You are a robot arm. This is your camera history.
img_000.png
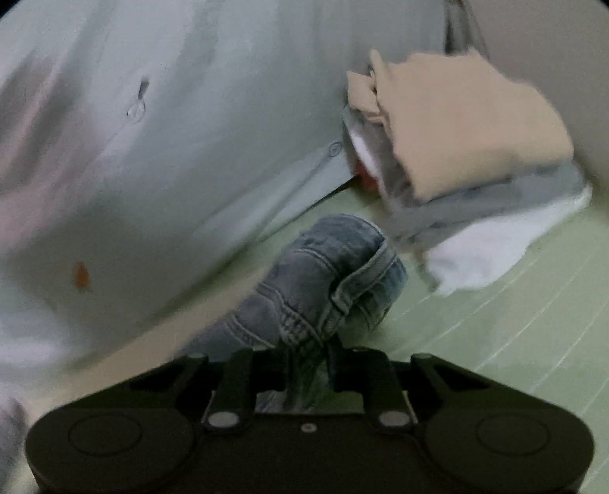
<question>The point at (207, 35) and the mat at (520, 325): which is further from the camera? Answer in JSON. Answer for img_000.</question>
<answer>{"answer": "point at (207, 35)"}</answer>
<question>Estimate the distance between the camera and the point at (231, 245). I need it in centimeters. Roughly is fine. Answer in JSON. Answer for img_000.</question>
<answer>{"answer_cm": 47}</answer>
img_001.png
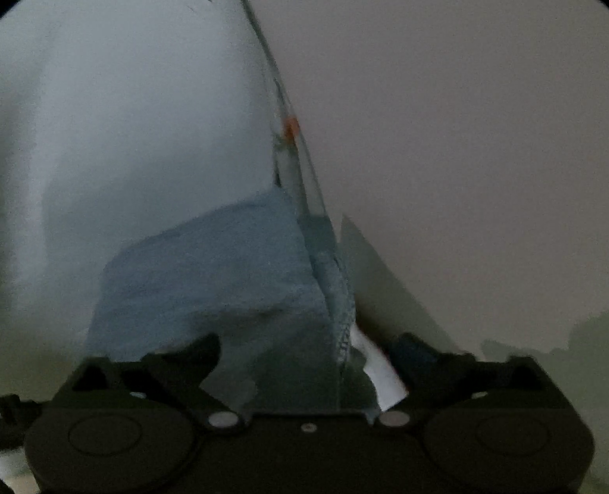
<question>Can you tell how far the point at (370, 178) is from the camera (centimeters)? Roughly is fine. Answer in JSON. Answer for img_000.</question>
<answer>{"answer_cm": 40}</answer>
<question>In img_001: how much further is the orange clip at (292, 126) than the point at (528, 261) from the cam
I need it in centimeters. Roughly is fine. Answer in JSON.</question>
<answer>{"answer_cm": 14}</answer>
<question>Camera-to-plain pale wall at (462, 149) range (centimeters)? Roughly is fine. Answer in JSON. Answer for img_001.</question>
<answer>{"answer_cm": 15}</answer>
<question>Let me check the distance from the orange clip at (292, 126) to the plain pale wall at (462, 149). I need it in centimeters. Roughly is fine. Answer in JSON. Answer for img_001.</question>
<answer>{"answer_cm": 18}</answer>
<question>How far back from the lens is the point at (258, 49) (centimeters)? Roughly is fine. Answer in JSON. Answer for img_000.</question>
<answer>{"answer_cm": 31}</answer>
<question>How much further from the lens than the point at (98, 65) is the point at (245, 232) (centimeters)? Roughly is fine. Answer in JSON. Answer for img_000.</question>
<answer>{"answer_cm": 23}</answer>
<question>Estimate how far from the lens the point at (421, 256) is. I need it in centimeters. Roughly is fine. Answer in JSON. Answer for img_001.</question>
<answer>{"answer_cm": 22}</answer>
